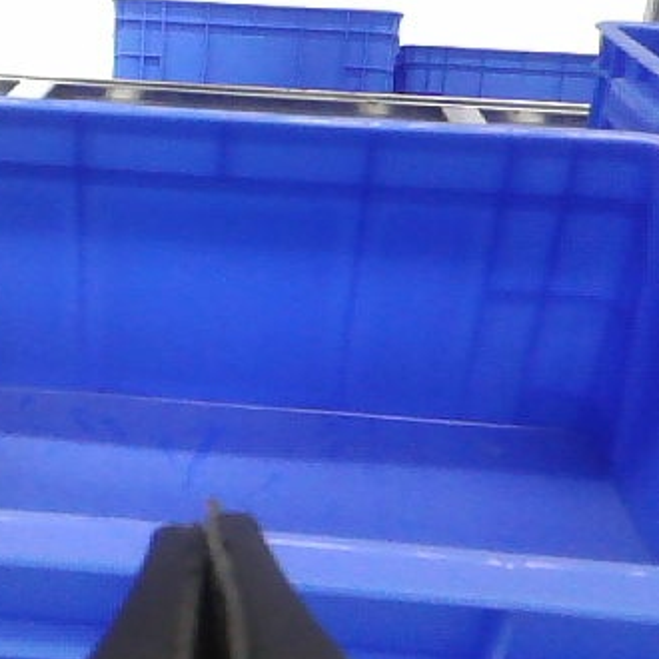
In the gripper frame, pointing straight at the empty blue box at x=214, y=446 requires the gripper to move down.
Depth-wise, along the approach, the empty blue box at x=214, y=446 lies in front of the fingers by 34 centimeters.
